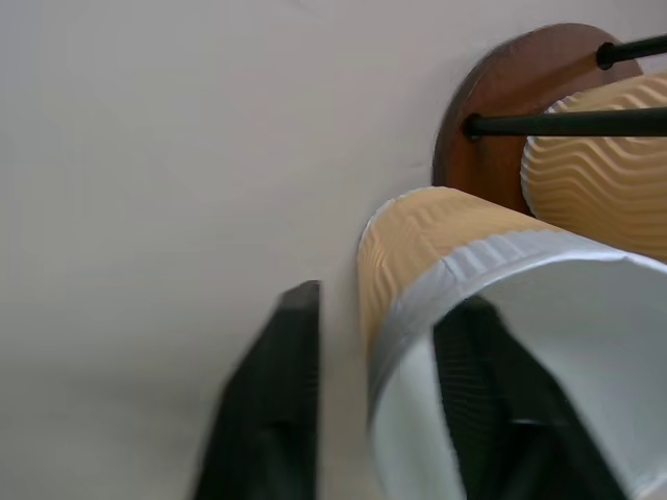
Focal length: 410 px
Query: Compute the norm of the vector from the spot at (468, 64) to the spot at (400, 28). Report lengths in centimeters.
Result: ~3.2cm
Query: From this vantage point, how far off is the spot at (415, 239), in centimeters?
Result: ~10.4cm
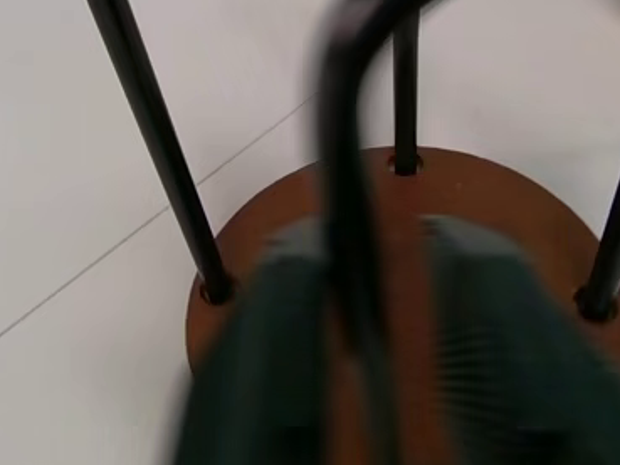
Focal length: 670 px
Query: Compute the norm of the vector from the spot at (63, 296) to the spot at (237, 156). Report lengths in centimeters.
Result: ~6.9cm
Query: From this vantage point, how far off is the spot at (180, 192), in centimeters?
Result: ~13.2cm
